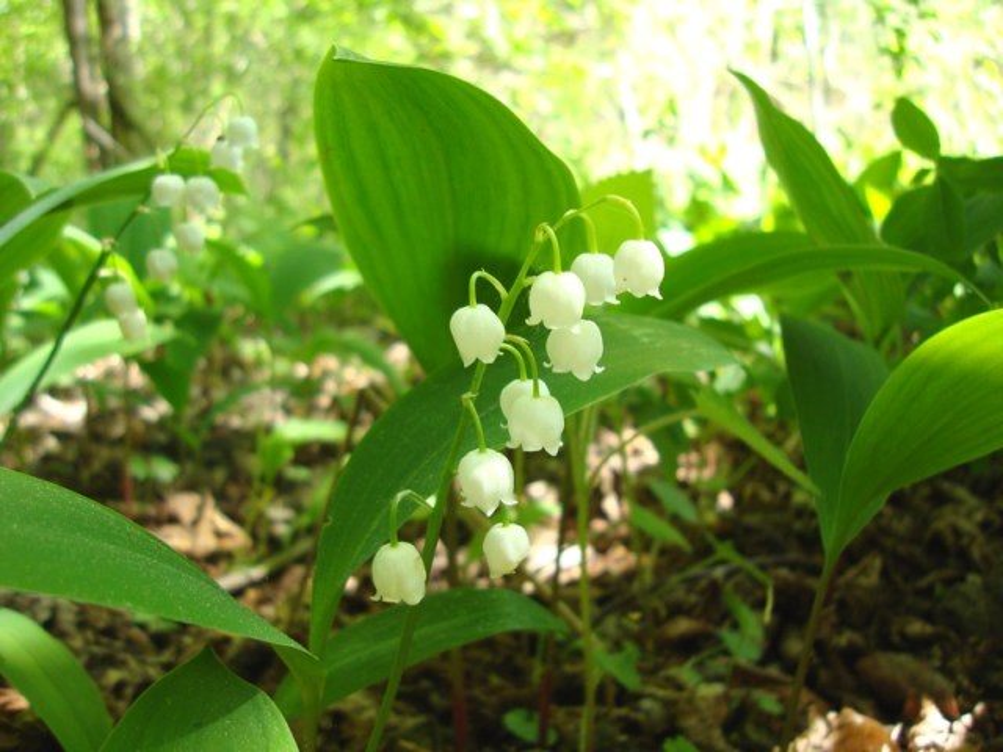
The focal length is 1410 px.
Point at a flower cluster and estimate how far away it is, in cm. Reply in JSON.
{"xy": [527, 390], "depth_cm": 18.9}
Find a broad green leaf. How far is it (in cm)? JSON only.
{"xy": [436, 426], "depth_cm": 21.2}
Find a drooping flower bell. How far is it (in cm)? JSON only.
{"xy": [486, 480], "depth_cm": 18.4}
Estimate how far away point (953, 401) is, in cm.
20.2
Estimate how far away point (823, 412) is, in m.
0.240
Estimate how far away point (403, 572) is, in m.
0.187
